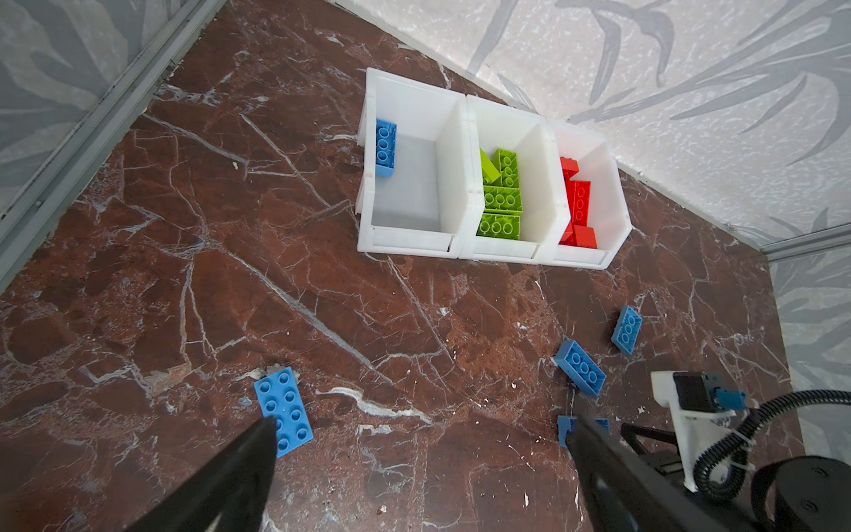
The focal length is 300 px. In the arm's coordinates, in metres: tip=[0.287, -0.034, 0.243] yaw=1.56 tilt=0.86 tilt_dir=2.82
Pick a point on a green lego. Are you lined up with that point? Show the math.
Green lego: pixel (501, 226)
Going straight down, the gripper lands at: (341, 396)
Error right in the image ≈ 0.180 m
Error up in the image ≈ 0.189 m
Image right, in the arm's axes = (cos(yaw), sin(yaw)) = (cos(1.56), sin(1.56)) = (0.011, 1.000)
Image up, in the arm's axes = (-sin(yaw), cos(yaw)) = (-1.000, 0.011)
Move = error right × image right + error up × image up = 0.180 × (0.011, 1.000) + 0.189 × (-1.000, 0.011) = (-0.187, 0.182) m
New position = tip + move = (0.287, -0.034) + (-0.187, 0.182) = (0.100, 0.148) m
Distance to move = √((-0.187)² + 0.182²) = 0.261 m
Lined up (within 0.02 m)? 0.261 ≥ 0.02, so no
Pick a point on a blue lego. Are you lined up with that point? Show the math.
Blue lego: pixel (279, 397)
Going straight down, the gripper lands at: (341, 396)
Error right in the image ≈ -0.056 m
Error up in the image ≈ 0.001 m
Image right, in the arm's axes = (cos(yaw), sin(yaw)) = (cos(1.56), sin(1.56)) = (0.011, 1.000)
Image up, in the arm's axes = (-sin(yaw), cos(yaw)) = (-1.000, 0.011)
Move = error right × image right + error up × image up = -0.056 × (0.011, 1.000) + 0.001 × (-1.000, 0.011) = (-0.002, -0.056) m
New position = tip + move = (0.287, -0.034) + (-0.002, -0.056) = (0.285, -0.090) m
Distance to move = √((-0.002)² + (-0.056)²) = 0.056 m
Lined up (within 0.02 m)? 0.056 ≥ 0.02, so no
